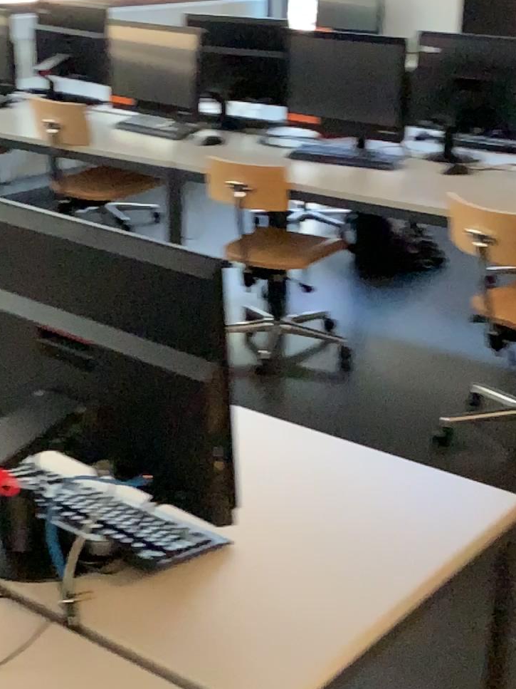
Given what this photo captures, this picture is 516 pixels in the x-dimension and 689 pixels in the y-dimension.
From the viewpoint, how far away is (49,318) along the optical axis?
1.64 metres

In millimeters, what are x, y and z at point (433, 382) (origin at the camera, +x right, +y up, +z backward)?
(647, -139, -4191)

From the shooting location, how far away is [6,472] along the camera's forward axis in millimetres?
1565

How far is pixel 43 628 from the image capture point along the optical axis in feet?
4.86

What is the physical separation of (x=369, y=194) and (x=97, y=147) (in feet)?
3.96

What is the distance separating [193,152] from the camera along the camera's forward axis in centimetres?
451

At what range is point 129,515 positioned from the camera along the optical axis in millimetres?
1620

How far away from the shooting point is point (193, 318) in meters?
1.48

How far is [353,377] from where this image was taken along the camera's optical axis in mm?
4230

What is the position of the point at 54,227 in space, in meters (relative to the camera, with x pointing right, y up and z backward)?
(-0.29, 0.17, -1.62)

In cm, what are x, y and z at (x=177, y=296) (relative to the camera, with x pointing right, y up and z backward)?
(-11, 6, -149)

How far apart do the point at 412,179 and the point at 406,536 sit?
254 centimetres

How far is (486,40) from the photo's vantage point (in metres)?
4.56

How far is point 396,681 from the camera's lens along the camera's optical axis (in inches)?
101
